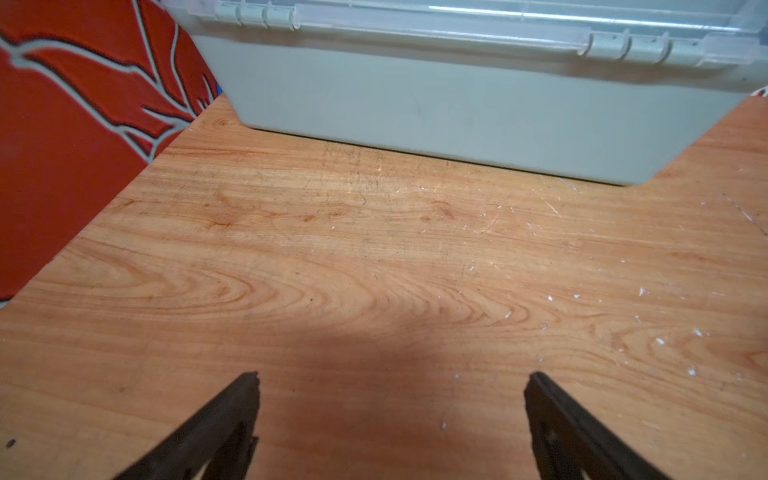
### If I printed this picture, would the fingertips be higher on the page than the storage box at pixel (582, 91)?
no

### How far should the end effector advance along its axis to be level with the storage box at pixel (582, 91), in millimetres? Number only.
139

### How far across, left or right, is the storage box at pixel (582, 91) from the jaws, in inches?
5.2 to the right

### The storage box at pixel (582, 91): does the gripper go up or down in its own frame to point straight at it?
up

